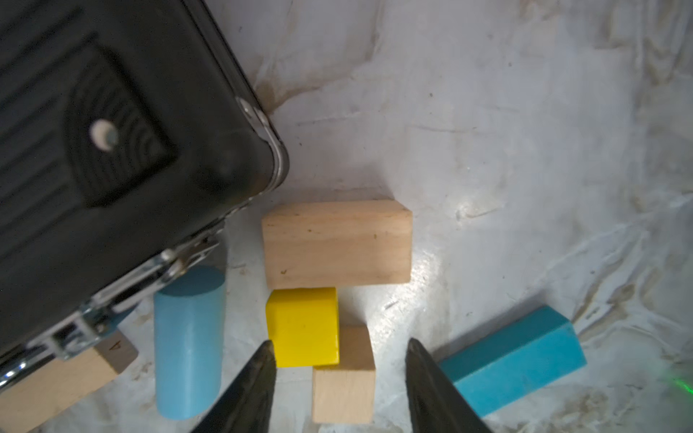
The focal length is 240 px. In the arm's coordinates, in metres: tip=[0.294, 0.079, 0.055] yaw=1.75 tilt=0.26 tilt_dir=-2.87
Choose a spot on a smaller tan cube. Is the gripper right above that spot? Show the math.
Smaller tan cube: at (343, 379)
Going straight down, the gripper lands at: (343, 333)
Gap right in the picture ≈ 0.000 m
Gap up in the picture ≈ -0.021 m
Picture right, in the arm's axes = (cos(yaw), sin(yaw)) = (cos(1.75), sin(1.75)) = (-0.178, 0.984)
Picture up, in the arm's axes = (-sin(yaw), cos(yaw)) = (-0.984, -0.178)
Move = gap right * picture right + gap up * picture up = 0.000 * (-0.178, 0.984) + (-0.021) * (-0.984, -0.178) = (0.021, 0.004) m
Target = tip + move = (0.294, 0.079) + (0.021, 0.004) = (0.315, 0.083) m
Length of the move = sqrt(0.021^2 + 0.004^2) = 0.021 m
Lined up (within 0.02 m)? 0.021 >= 0.02, so no
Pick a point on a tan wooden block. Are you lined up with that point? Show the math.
Tan wooden block: at (337, 243)
Going straight down, the gripper lands at: (343, 333)
Gap right in the picture ≈ -0.002 m
Gap up in the picture ≈ 0.039 m
Picture right, in the arm's axes = (cos(yaw), sin(yaw)) = (cos(1.75), sin(1.75)) = (-0.178, 0.984)
Picture up, in the arm's axes = (-sin(yaw), cos(yaw)) = (-0.984, -0.178)
Move = gap right * picture right + gap up * picture up = -0.002 * (-0.178, 0.984) + 0.039 * (-0.984, -0.178) = (-0.038, -0.009) m
Target = tip + move = (0.294, 0.079) + (-0.038, -0.009) = (0.256, 0.070) m
Length of the move = sqrt((-0.038)^2 + (-0.009)^2) = 0.039 m
Lined up (within 0.02 m)? 0.039 >= 0.02, so no
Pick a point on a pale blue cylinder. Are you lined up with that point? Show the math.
Pale blue cylinder: at (189, 337)
Going straight down, the gripper lands at: (343, 333)
Gap right in the picture ≈ -0.069 m
Gap up in the picture ≈ -0.004 m
Picture right, in the arm's axes = (cos(yaw), sin(yaw)) = (cos(1.75), sin(1.75)) = (-0.178, 0.984)
Picture up, in the arm's axes = (-sin(yaw), cos(yaw)) = (-0.984, -0.178)
Move = gap right * picture right + gap up * picture up = -0.069 * (-0.178, 0.984) + (-0.004) * (-0.984, -0.178) = (0.016, -0.067) m
Target = tip + move = (0.294, 0.079) + (0.016, -0.067) = (0.310, 0.012) m
Length of the move = sqrt(0.016^2 + (-0.067)^2) = 0.069 m
Lined up (within 0.02 m)? 0.069 >= 0.02, so no
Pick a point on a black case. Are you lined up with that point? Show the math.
Black case: at (112, 150)
Going straight down, the gripper lands at: (343, 333)
Gap right in the picture ≈ -0.053 m
Gap up in the picture ≈ 0.071 m
Picture right, in the arm's axes = (cos(yaw), sin(yaw)) = (cos(1.75), sin(1.75)) = (-0.178, 0.984)
Picture up, in the arm's axes = (-sin(yaw), cos(yaw)) = (-0.984, -0.178)
Move = gap right * picture right + gap up * picture up = -0.053 * (-0.178, 0.984) + 0.071 * (-0.984, -0.178) = (-0.060, -0.065) m
Target = tip + move = (0.294, 0.079) + (-0.060, -0.065) = (0.234, 0.014) m
Length of the move = sqrt((-0.060)^2 + (-0.065)^2) = 0.088 m
Lined up (within 0.02 m)? 0.088 >= 0.02, so no
